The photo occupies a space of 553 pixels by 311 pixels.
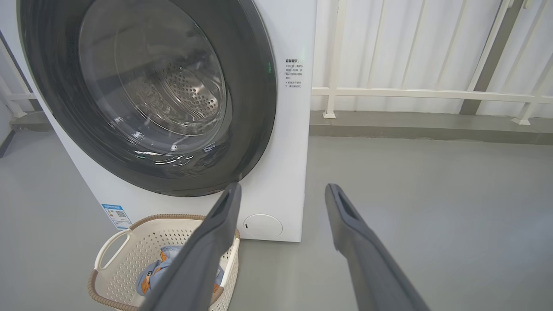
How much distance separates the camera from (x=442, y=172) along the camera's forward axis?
88.6 cm

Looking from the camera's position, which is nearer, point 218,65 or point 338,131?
point 218,65

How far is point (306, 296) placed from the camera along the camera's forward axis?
1.598 ft

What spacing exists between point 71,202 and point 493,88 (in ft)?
6.831

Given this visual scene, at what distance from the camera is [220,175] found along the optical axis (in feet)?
1.434

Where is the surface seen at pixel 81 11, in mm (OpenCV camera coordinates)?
(-321, -239, 332)

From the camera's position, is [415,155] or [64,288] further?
[415,155]

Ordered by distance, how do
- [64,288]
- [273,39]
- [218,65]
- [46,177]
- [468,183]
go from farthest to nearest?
[46,177] → [468,183] → [64,288] → [218,65] → [273,39]

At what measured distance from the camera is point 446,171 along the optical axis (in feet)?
2.919

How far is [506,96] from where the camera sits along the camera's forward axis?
1062mm

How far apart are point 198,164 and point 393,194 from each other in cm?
69.1

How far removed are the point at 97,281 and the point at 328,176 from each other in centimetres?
76.5

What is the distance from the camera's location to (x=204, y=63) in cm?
38.7

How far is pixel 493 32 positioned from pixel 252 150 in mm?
1352

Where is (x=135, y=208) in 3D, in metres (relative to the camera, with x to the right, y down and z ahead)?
(-0.382, 0.146, 0.576)

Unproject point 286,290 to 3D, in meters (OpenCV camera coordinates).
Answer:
(0.026, 0.320, 0.502)

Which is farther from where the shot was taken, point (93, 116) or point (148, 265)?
point (148, 265)

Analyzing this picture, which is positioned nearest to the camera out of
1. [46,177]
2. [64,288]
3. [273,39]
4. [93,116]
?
[273,39]

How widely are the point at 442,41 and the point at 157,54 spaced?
1281 mm

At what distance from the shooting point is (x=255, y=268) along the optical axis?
55.2 centimetres

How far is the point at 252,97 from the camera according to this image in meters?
0.343

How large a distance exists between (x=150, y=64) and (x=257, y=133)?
0.257 meters

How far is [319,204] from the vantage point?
29.22 inches
